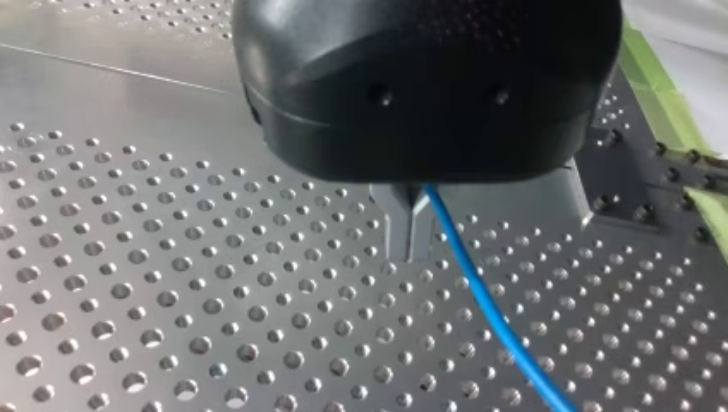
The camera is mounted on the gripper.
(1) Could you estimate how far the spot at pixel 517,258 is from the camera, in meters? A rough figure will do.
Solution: 0.30 m
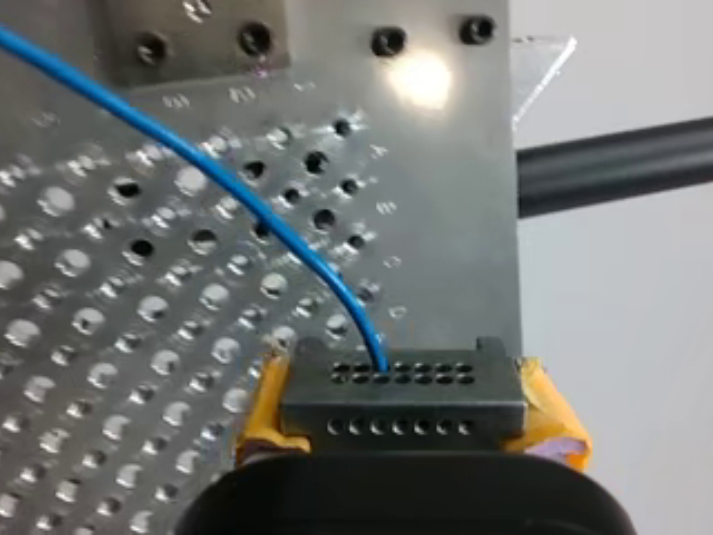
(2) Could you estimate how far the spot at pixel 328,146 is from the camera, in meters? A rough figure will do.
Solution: 0.22 m
